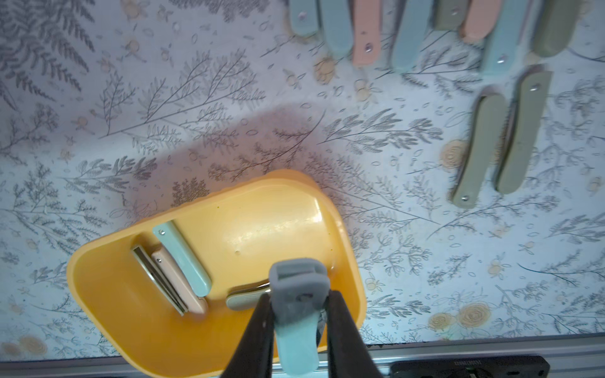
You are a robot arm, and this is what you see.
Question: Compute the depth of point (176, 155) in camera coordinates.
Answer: I'd say 20.5 cm.

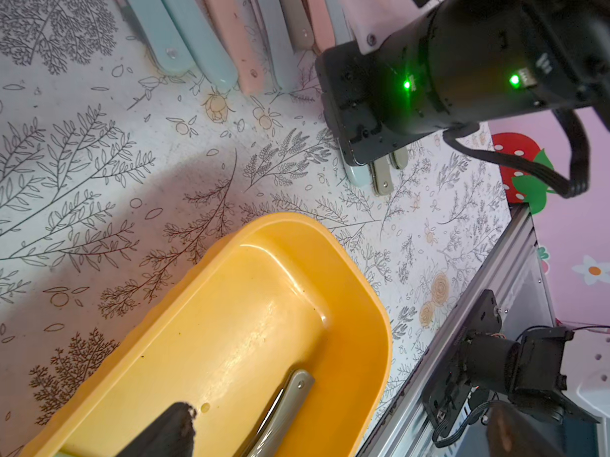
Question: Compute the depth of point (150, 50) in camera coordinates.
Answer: I'd say 22.6 cm.

